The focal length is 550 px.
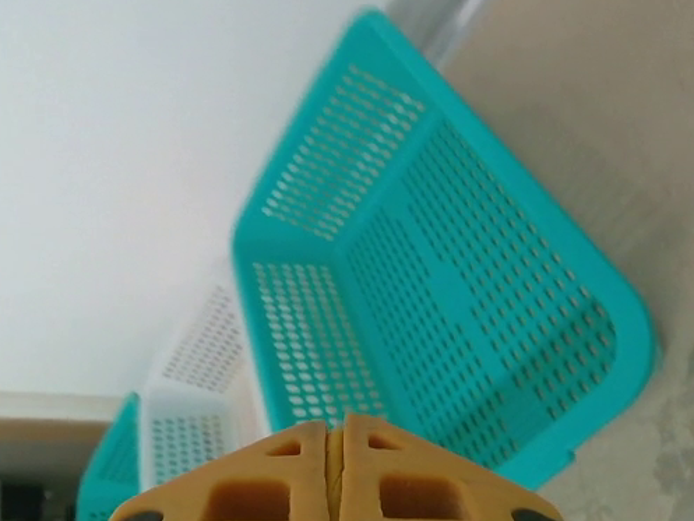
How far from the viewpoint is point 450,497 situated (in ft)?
0.235

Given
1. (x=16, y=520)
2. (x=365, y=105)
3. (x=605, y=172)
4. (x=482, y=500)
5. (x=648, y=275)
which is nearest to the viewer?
(x=482, y=500)

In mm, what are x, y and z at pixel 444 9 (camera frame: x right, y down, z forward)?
(96, -248, 537)

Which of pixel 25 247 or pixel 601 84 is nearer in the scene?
pixel 601 84

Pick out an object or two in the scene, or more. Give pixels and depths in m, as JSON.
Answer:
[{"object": "white basket", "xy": [190, 390], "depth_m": 0.676}]

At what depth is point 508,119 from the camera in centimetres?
42.1

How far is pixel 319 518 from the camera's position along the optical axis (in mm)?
63

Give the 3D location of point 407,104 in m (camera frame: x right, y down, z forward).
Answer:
(0.052, -0.136, 0.475)

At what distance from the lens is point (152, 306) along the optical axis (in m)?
0.723

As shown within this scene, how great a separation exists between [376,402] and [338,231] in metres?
0.180

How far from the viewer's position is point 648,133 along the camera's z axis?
331 mm

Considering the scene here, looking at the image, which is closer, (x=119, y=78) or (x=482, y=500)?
(x=482, y=500)

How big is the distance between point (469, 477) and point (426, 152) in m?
0.434

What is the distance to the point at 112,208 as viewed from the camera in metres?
0.592

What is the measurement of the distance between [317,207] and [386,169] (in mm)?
76

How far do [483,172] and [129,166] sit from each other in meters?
0.359

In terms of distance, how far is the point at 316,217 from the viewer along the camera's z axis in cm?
54.0

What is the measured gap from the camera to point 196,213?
0.631 metres
